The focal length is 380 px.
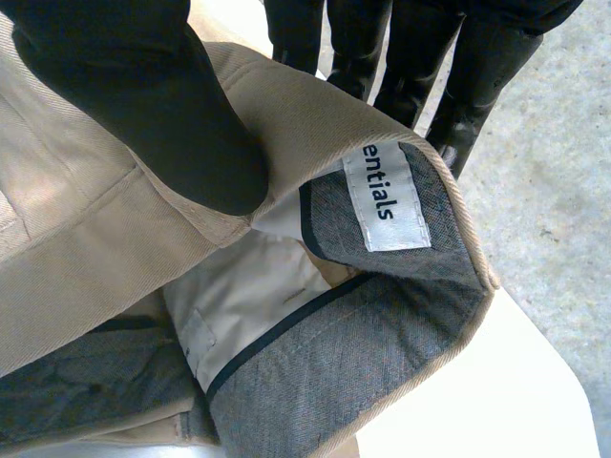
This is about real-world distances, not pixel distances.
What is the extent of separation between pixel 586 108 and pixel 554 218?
0.161 meters

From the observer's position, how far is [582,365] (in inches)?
23.67

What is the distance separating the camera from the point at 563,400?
55.2cm

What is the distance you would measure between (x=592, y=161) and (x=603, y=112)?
0.221 ft

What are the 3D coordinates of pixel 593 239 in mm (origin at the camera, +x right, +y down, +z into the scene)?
(431, 21, 551)

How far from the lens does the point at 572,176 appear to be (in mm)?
544

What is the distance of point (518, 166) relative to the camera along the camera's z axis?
576 millimetres

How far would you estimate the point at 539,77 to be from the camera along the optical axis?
0.534 m

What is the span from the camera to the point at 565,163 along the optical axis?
544mm

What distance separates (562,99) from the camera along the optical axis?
0.527 m

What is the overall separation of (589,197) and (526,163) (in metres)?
0.097

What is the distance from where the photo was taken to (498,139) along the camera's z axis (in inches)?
22.86

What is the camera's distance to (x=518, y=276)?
0.616m

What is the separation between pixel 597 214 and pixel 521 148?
0.141 metres

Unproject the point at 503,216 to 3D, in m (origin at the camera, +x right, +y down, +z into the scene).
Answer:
(0.326, -0.016, 0.605)

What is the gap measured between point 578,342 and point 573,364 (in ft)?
0.135

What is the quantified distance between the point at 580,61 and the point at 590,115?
0.075 metres

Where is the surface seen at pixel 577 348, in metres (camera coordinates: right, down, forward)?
(0.443, 0.198, 0.599)
